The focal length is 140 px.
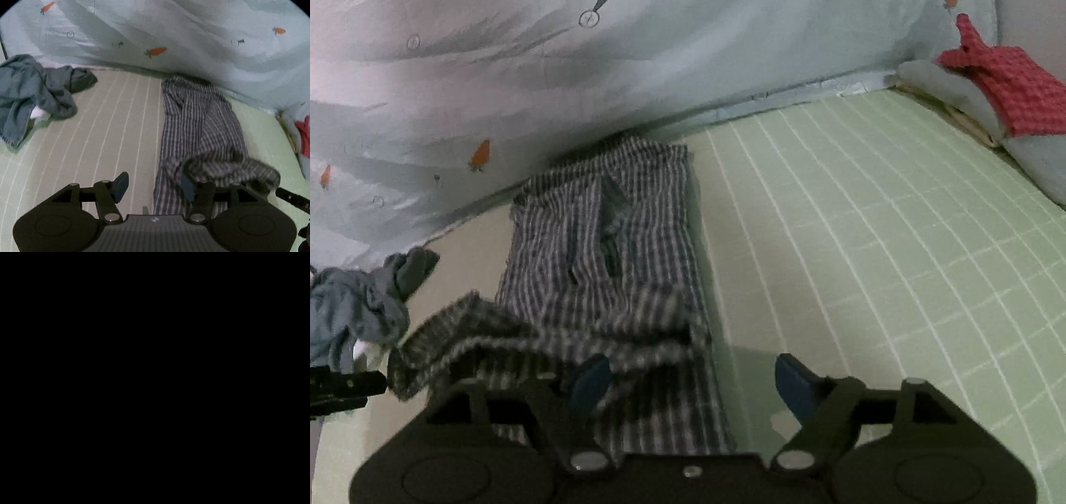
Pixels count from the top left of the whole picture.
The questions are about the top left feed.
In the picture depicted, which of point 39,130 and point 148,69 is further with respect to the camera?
point 148,69

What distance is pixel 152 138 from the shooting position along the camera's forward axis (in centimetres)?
32.1

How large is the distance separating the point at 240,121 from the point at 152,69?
0.36 meters

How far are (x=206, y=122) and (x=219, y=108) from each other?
9.8 centimetres

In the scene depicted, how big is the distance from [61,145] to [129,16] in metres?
0.39

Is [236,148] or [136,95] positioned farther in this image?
[136,95]

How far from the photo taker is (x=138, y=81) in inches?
17.64

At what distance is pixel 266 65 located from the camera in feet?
1.18

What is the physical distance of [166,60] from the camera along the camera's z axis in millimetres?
419

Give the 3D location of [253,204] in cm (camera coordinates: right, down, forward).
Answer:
(5.3, 3.6, 6.1)

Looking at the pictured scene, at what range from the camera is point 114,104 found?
0.36m

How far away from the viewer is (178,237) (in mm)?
46

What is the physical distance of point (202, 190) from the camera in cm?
8.6

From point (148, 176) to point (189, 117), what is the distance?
0.567ft

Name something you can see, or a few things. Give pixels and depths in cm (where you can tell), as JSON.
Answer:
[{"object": "green grid sheet", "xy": [87, 126], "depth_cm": 30.5}, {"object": "crumpled grey-blue garment", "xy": [33, 97]}, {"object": "pale carrot-print quilt", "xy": [174, 35], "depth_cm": 34.2}]

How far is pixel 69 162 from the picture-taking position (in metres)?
0.25

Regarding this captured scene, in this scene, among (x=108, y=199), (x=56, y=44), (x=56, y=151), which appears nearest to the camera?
(x=108, y=199)

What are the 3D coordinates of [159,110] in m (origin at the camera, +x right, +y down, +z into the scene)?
(0.006, -0.077, 0.380)
